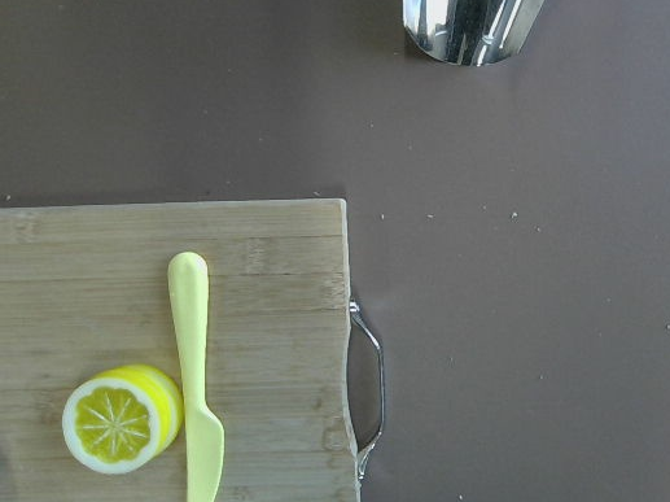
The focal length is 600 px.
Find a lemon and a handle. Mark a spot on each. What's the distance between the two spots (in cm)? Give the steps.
Lemon: pixel (122, 415), depth ≈ 34.6 cm
Handle: pixel (188, 269), depth ≈ 34.6 cm
Difference in the image plane ≈ 9.3 cm
Depth difference = 34.6 - 34.6 = 0.0 cm
Distance = √(difference in the image plane² + depth difference²) = √(9.3² + 0.0²) = 9.3 cm
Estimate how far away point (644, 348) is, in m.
0.38
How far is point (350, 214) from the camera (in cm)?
36.7
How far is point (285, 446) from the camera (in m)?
0.37
